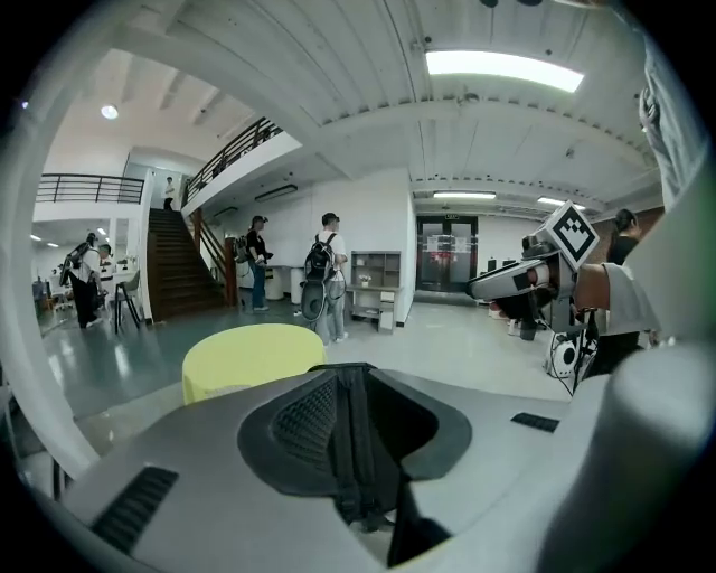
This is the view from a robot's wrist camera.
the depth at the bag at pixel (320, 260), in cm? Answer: 181.7 centimetres
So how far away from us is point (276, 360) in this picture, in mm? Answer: 592 millimetres
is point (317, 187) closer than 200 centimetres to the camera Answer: No
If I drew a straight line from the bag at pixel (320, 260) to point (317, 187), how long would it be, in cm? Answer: 239.6 centimetres
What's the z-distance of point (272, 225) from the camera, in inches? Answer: 152.4 inches
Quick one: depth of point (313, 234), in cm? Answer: 342.0 centimetres
